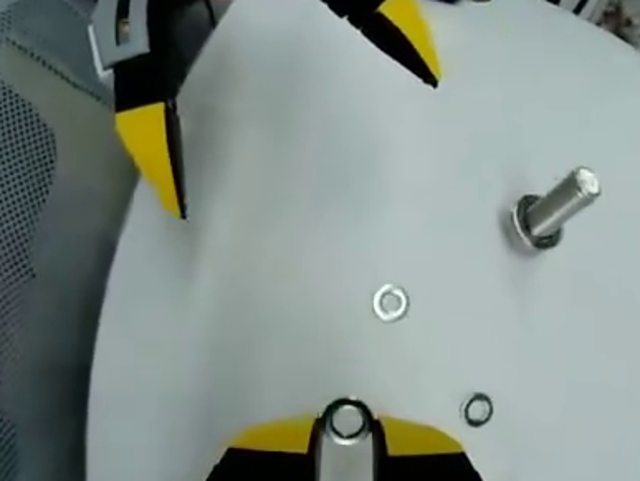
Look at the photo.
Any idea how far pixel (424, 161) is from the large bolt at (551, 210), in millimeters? The distance is about 84 mm.
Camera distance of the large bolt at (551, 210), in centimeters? Close to 15.2 cm.
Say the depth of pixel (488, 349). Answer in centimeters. 16.5 cm, roughly.
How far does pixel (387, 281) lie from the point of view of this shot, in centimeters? Around 17.9 cm.
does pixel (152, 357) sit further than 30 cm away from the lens No.
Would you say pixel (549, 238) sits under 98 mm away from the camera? No.
